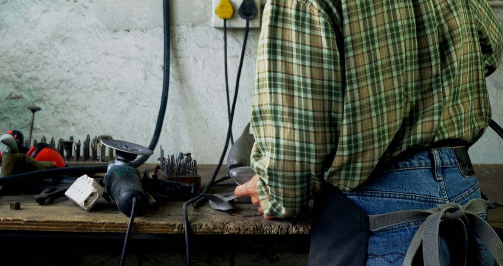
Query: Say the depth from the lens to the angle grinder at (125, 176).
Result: 174.8 cm
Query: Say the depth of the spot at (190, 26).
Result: 259.2 cm
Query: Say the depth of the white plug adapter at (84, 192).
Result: 174.0 cm
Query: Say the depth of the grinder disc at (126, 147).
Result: 185.9 cm
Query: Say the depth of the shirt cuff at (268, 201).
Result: 161.4 cm
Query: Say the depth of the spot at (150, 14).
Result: 257.2 cm
